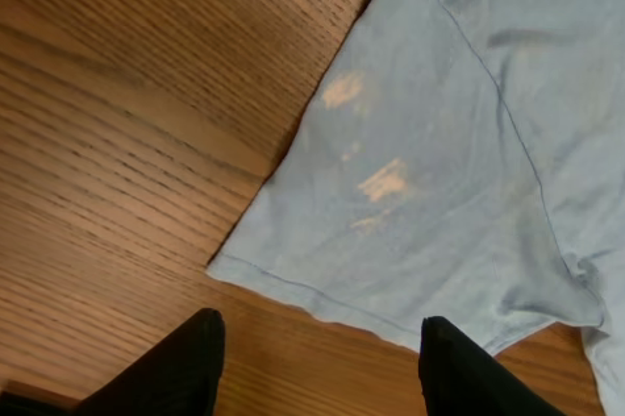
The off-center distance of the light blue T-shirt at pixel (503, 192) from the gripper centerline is 0.096 meters right.
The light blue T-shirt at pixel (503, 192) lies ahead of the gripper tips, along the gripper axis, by 0.133 meters.
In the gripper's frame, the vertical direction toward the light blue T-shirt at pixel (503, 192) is down.
